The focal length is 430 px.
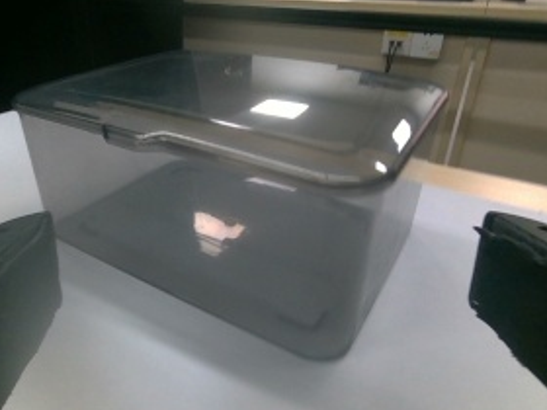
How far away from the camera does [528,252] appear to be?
0.079 metres

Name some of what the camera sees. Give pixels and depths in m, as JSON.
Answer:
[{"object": "smoky plastic box", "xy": [223, 188], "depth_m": 0.188}]

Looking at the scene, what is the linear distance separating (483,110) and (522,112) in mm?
101

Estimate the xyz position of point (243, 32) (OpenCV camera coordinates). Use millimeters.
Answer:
(-115, -640, 1551)

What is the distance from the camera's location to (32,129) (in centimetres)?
24.3

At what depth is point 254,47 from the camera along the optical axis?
1558 mm

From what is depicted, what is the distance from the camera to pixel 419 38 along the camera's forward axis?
131.2 cm

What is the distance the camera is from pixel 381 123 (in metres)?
0.209

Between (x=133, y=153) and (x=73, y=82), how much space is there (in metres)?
0.102

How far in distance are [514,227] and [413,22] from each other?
1064 millimetres

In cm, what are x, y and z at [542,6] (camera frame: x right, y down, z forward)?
(71.5, -53.4, 121.0)

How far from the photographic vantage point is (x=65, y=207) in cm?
26.3

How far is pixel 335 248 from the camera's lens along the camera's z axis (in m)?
0.179

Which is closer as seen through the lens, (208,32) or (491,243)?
(491,243)

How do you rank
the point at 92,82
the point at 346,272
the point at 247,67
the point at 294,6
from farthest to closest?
the point at 294,6, the point at 247,67, the point at 92,82, the point at 346,272

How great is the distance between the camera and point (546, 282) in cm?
7.6

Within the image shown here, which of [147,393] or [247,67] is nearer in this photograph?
[147,393]

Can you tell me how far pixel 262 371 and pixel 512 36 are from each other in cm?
100.3
